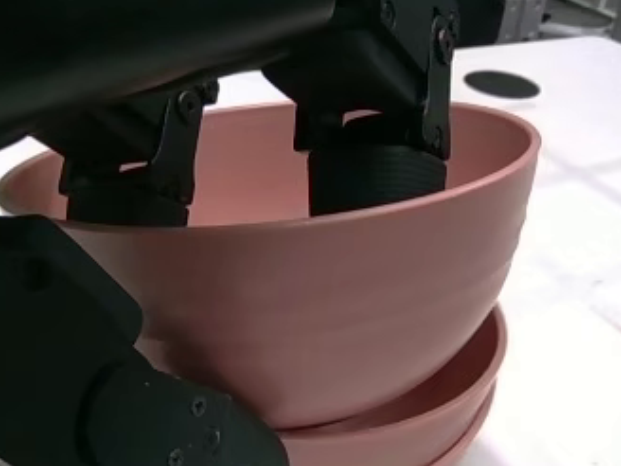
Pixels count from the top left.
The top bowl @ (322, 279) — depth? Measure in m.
0.125 metres, roughly.
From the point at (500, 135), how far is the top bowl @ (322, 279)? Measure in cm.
Best guess: 8.6 centimetres.
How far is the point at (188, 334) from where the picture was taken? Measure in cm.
Somewhere near 13.3 centimetres.
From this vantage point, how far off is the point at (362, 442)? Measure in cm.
15.7 centimetres from the camera.
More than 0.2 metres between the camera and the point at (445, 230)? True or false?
false
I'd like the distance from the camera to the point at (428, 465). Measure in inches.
About 7.0 inches.
